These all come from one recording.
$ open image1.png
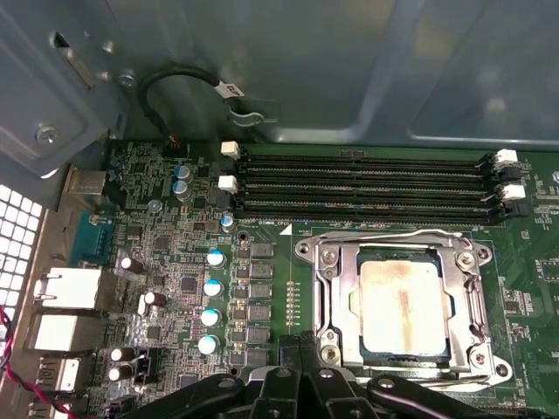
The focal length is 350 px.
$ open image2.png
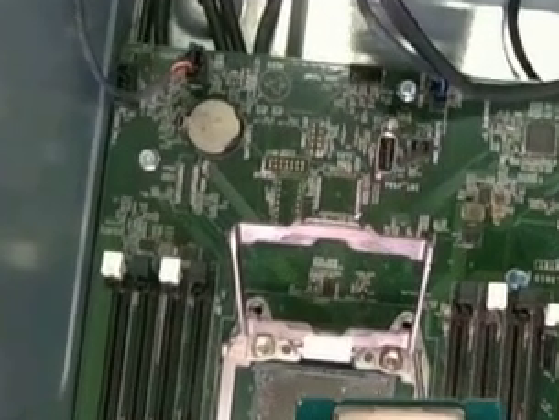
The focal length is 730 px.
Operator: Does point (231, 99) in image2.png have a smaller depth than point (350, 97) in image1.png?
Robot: No.
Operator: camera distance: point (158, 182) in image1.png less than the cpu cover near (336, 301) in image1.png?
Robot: No.
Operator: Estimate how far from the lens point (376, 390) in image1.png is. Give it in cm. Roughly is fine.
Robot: 10 centimeters.
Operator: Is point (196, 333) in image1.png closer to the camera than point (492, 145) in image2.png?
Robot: Yes.
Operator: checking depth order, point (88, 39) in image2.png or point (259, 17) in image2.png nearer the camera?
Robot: Point (88, 39) in image2.png.
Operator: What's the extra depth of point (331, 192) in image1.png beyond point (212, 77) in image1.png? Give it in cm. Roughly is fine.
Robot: 3 centimeters.
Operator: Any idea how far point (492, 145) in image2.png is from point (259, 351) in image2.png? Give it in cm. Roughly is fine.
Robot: 11 centimeters.
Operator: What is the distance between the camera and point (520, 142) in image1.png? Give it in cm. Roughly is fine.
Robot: 20 centimeters.
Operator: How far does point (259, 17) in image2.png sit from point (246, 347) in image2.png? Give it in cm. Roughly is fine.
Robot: 13 centimeters.
